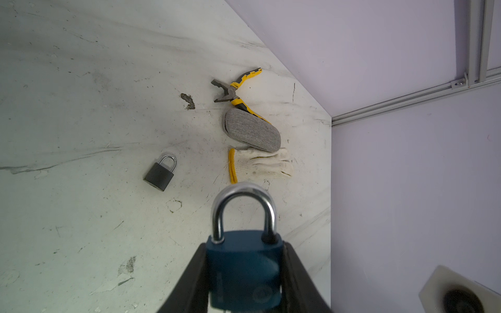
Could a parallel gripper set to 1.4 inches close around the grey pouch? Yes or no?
no
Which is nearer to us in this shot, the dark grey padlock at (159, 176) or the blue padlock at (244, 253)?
the blue padlock
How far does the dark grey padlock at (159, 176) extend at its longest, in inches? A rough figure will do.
roughly 2 inches
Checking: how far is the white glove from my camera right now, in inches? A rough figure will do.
roughly 15 inches
